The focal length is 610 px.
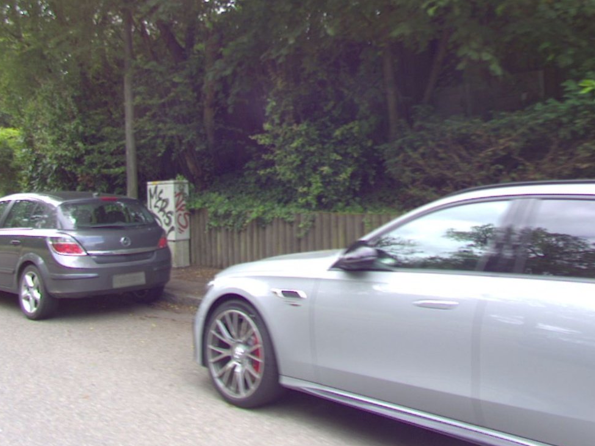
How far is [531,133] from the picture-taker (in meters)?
6.49

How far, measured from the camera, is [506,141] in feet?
21.6

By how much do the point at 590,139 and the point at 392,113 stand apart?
2975mm

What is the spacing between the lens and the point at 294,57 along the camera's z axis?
1085 cm

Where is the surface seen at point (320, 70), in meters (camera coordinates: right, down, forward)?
(0.34, -2.23, 9.00)

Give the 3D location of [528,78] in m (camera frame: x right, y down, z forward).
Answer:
(3.73, -2.27, 9.66)

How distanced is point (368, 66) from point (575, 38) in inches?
114

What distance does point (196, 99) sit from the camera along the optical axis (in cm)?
1074

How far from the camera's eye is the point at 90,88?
13249 mm

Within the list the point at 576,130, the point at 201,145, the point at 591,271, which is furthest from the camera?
the point at 201,145

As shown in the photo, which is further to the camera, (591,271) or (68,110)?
(68,110)

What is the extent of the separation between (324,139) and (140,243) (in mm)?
3055

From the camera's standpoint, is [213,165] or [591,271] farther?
[213,165]

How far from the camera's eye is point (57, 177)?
1334 cm

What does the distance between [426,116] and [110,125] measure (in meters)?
6.96

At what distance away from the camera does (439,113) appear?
28.6ft

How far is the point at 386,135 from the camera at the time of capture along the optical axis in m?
9.16

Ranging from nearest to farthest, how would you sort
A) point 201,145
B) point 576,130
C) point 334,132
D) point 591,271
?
point 591,271
point 576,130
point 334,132
point 201,145

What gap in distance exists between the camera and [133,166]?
42.4 feet

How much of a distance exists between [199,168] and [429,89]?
14.6ft

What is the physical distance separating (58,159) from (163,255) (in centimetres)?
634

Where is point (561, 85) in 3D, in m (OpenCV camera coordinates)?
(4.13, -2.09, 9.35)
